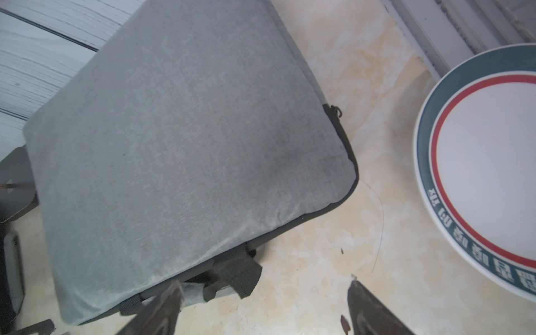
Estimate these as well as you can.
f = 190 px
Per the wrist feed, pointing the jaws at the grey bag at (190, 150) needs a move up.
In the wrist camera view, aligning the jaws with the plate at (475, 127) takes a move of 172 mm to the right and 51 mm up.
In the pointing direction, the distance still to close between the jaws and the grey bag is 108 mm.
To be level with the plate, the gripper must still advance 93 mm.
